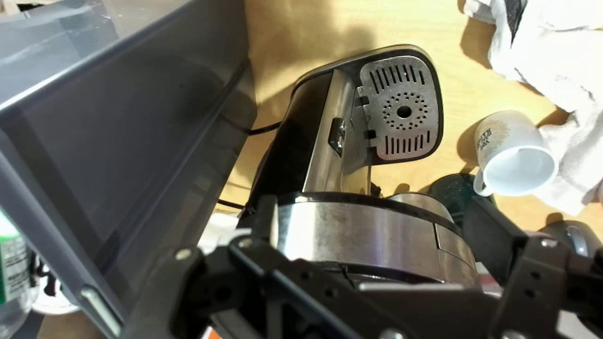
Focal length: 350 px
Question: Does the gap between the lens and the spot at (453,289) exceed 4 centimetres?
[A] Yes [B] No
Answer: [A]

